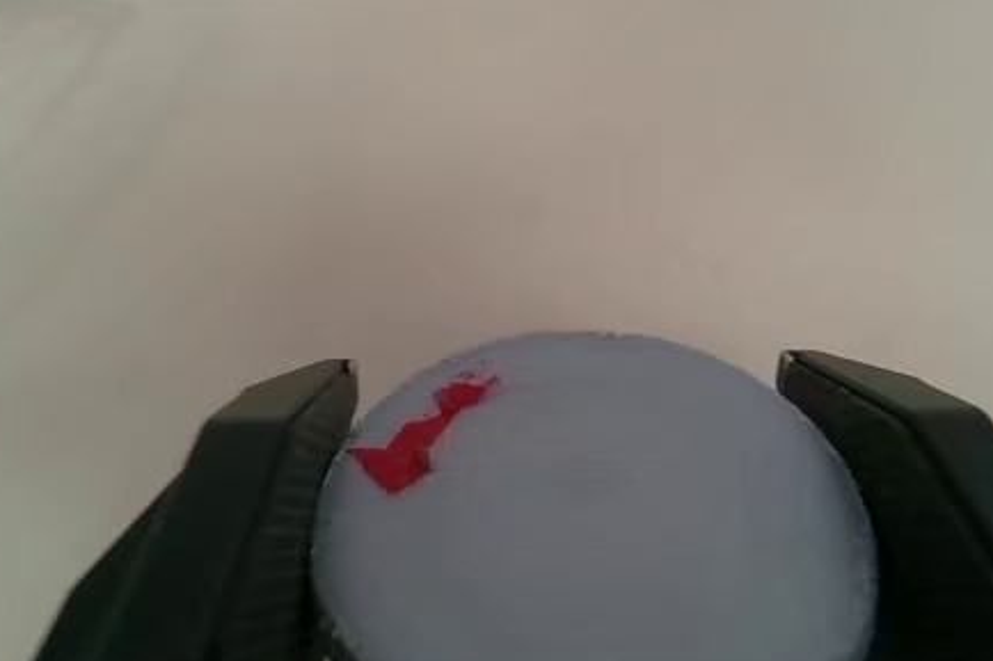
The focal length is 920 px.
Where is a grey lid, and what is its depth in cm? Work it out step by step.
Pixel: (598, 630)
Opposite edges: (316, 584), (875, 584)
Size in the image = 875 - 316 = 559 px
Physical size ~ 4.4 cm
Distance = focal length * physical size / size in the image = 920 * 4.4 / 559 = 7.2 cm
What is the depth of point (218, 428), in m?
0.076
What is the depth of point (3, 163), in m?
0.187
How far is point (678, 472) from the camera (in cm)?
7.8
